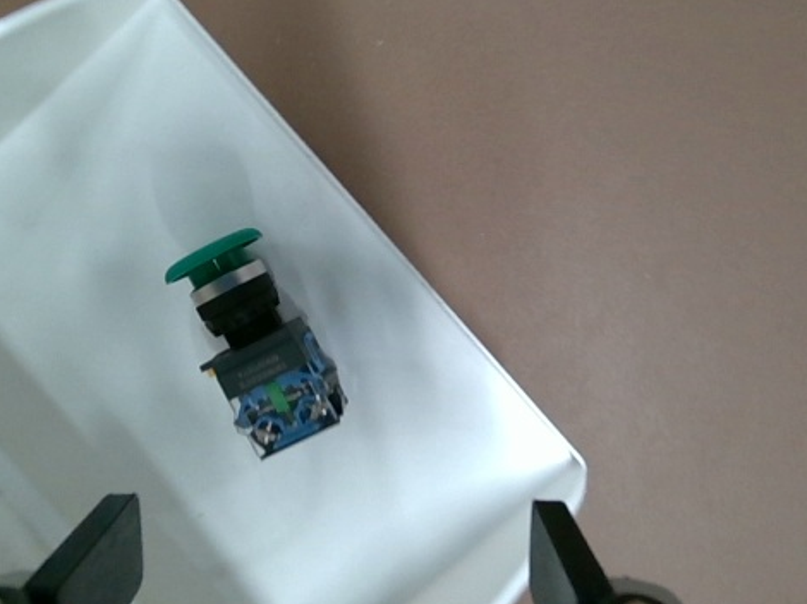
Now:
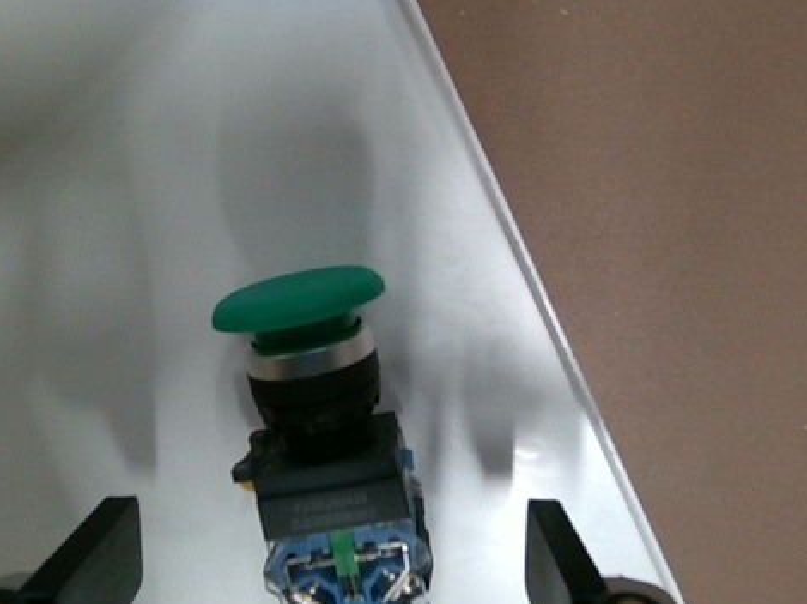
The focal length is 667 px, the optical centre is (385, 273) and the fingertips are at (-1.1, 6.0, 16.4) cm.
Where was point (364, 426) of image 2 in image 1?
[270, 317]
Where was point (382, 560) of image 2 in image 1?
[301, 396]
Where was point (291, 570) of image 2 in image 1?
[249, 417]
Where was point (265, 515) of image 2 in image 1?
[224, 385]
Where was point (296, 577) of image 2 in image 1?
[254, 421]
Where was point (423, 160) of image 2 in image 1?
[273, 159]
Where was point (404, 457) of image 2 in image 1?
[300, 329]
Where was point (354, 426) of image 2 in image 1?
[262, 317]
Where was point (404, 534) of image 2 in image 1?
[307, 374]
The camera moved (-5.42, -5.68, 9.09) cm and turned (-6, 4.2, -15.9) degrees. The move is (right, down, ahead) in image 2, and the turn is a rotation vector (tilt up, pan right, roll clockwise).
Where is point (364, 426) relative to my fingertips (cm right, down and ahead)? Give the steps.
In image 1: (270, 317)
Lens distortion: small
With the camera's turn undone = (270, 317) rotated by (6, -4.2, 15.9) degrees = (221, 207)
Disparity in y = 207 - 426 = -219 px
Pixels from centre = 207 - 273 = -66 px
Depth = (focal length * move down - pixels from centre * move ahead) / disparity = (667 * (-5.68) - (-66) * 9.09) / (-219) = (-3788.56 - (-599.94)) / (-219) = -3188.62 / (-219) = 14.6 cm
Right of the camera = (x - centre x) * depth / focal length = (364 - 385) * 14.6 / 667 = -0.5 cm
Down from the camera = (y - centre y) * depth / focal length = (426 - 273) * 14.6 / 667 = 3.3 cm
From the fingertips = (right, down, depth) - fingertips = (-0.5, 3.3, 14.6) - (-1.1, 6.0, 16.4) = (0.6, -2.7, -1.8) cm
If I closed now, would that point be between the fingertips? no
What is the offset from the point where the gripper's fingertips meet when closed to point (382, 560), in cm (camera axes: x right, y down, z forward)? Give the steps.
In image 1: (301, 396)
Lens distortion: small
With the camera's turn undone = (301, 396) rotated by (6, -4.2, 15.9) degrees = (232, 293)
Disparity in y = 293 - 560 = -267 px
Pixels from centre = 293 - 273 = 20 px
Depth = (focal length * move down - pixels from centre * move ahead) / disparity = (667 * (-5.68) - 20 * 9.09) / (-267) = (-3788.56 - 181.8) / (-267) = -3970.36 / (-267) = 14.9 cm
Right of the camera = (x - centre x) * depth / focal length = (382 - 385) * 14.9 / 667 = -0.1 cm
Down from the camera = (y - centre y) * depth / focal length = (560 - 273) * 14.9 / 667 = 6.4 cm
From the fingertips = (right, down, depth) - fingertips = (-0.1, 6.4, 14.9) - (-1.1, 6.0, 16.4) = (1.0, 0.4, -1.5) cm
If I closed now, would that point be between the fingertips? yes
